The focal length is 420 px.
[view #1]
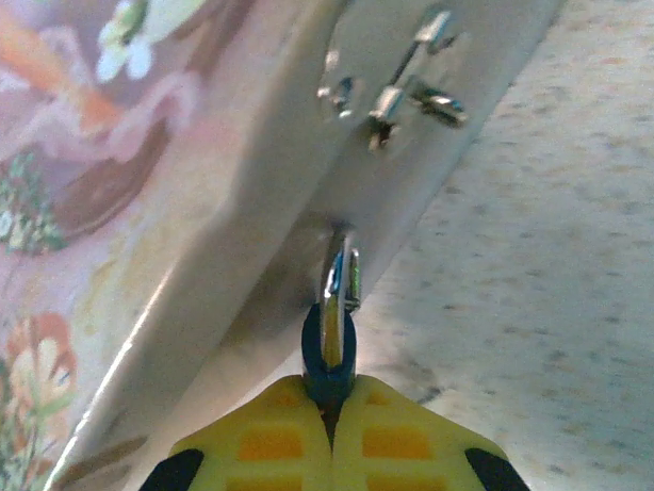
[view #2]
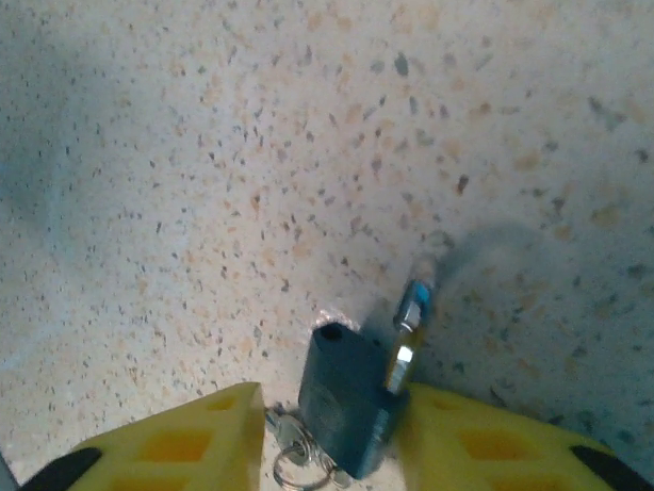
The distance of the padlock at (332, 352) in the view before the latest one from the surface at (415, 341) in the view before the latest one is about 0.053 m.
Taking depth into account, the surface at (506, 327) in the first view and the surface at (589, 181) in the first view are 0.043 m apart.
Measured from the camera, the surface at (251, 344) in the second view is 0.121 m away.
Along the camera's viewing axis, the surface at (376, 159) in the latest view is 0.095 m out.
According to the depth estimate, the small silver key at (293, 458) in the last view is 0.113 m from the camera.
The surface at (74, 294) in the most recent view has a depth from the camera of 0.182 m.
